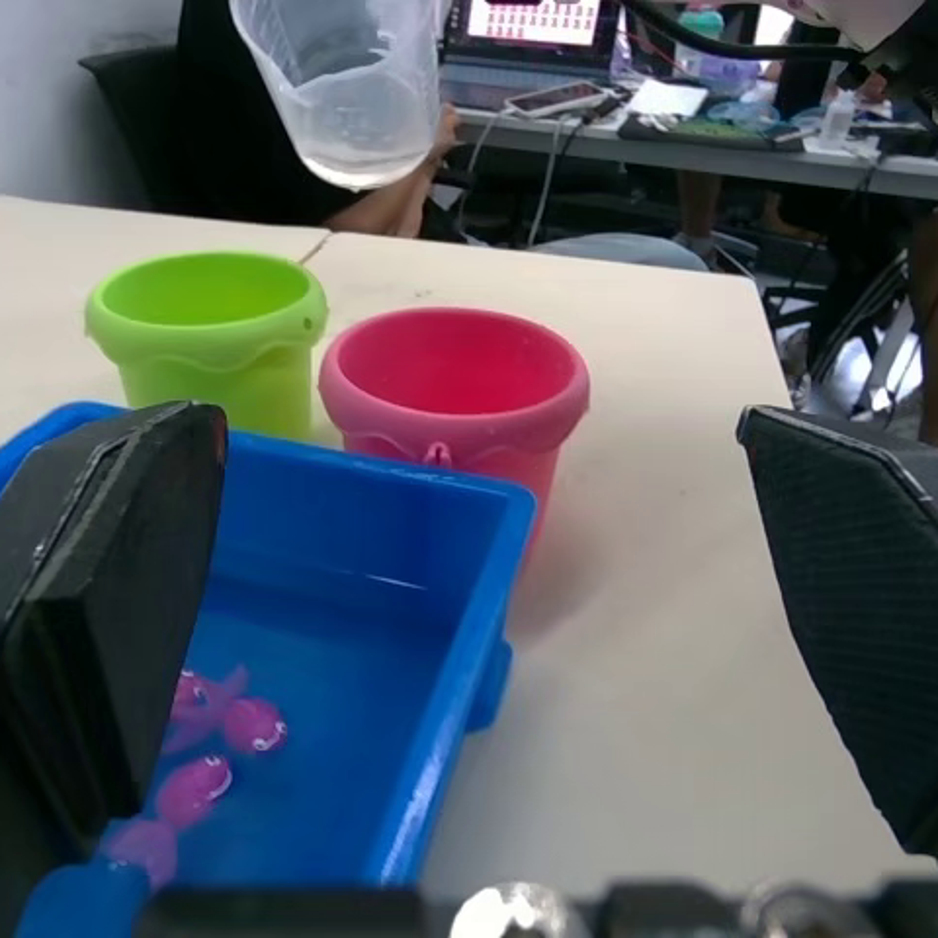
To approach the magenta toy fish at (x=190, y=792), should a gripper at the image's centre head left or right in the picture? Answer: Left.
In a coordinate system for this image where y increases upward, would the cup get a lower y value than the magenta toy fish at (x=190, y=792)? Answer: No.
